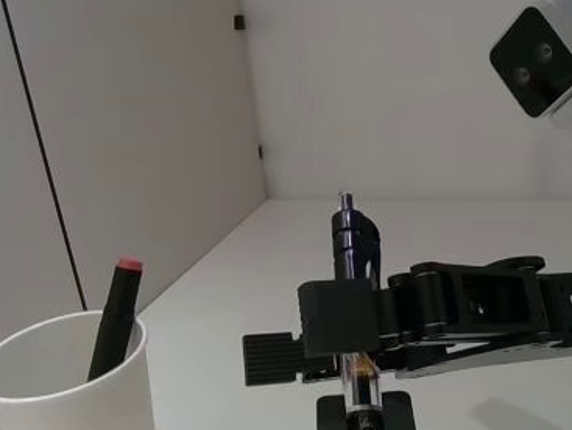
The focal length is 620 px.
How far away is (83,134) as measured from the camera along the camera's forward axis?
534mm

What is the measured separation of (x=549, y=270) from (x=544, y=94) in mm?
393

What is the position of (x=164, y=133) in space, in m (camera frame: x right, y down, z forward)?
(-0.124, -0.085, 0.647)

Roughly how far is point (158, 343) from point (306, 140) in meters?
0.396

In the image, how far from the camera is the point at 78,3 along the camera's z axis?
1.726 ft

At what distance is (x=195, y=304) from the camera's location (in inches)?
24.04

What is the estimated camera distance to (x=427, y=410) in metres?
0.422

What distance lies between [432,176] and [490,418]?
45.7 centimetres

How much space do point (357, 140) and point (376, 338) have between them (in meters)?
0.698

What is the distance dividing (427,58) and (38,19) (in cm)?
46.1

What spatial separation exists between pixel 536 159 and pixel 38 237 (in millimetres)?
590

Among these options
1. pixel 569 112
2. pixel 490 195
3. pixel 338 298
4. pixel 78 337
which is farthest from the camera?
pixel 490 195

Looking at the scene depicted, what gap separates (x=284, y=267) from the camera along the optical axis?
68.1 cm

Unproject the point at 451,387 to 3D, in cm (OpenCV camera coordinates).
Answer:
(12.2, 12.7, 44.4)

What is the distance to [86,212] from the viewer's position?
0.536 m

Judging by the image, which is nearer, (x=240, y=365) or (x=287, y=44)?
(x=240, y=365)

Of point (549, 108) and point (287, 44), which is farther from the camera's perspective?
point (287, 44)

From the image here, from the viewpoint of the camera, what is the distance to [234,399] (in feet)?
1.504

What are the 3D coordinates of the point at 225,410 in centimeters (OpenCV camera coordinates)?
(-4.3, 14.0, 44.7)

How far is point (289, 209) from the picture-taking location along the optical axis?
2.798 ft

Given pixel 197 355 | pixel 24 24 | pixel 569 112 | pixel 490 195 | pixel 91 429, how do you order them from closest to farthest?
1. pixel 569 112
2. pixel 91 429
3. pixel 24 24
4. pixel 197 355
5. pixel 490 195

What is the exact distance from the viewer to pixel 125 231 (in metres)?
0.587
